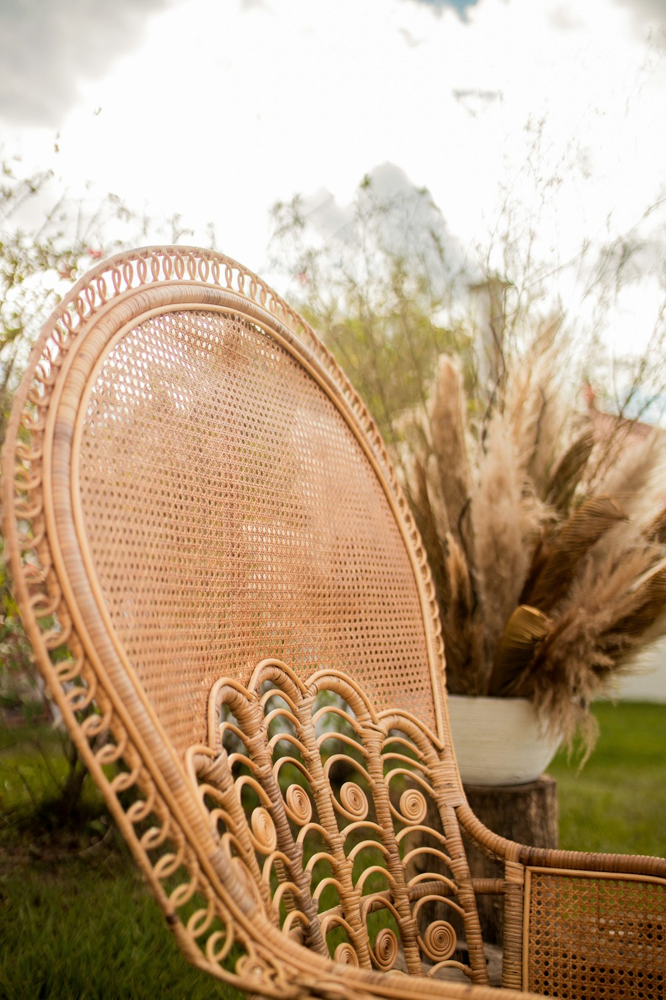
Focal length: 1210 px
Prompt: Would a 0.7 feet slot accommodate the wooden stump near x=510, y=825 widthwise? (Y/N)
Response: N.

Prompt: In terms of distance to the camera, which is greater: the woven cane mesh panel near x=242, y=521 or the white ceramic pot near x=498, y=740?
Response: The white ceramic pot.

